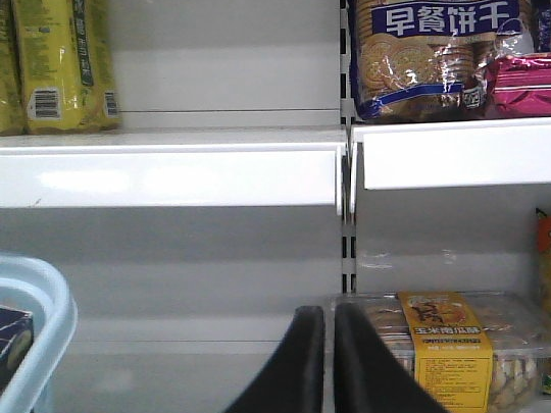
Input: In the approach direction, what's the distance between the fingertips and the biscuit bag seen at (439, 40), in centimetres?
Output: 39.9 centimetres.
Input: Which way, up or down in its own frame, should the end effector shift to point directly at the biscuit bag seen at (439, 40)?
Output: Up.
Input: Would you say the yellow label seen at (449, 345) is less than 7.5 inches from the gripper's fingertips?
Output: No.
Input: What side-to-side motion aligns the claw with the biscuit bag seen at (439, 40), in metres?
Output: Right 0.111 metres.
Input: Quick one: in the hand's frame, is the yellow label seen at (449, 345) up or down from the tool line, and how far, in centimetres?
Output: Down 21.2 centimetres.
